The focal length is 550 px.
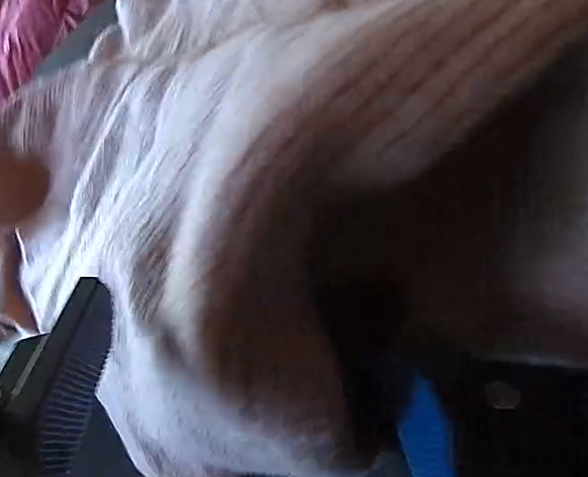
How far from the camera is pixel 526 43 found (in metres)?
0.074

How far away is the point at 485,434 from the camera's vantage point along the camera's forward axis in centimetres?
7.1

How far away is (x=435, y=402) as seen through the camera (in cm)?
7.7

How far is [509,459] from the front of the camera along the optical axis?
0.217 ft

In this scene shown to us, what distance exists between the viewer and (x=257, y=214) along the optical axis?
0.297 feet

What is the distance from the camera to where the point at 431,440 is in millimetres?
74

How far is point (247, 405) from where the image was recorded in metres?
0.097

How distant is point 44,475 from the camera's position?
0.066 meters
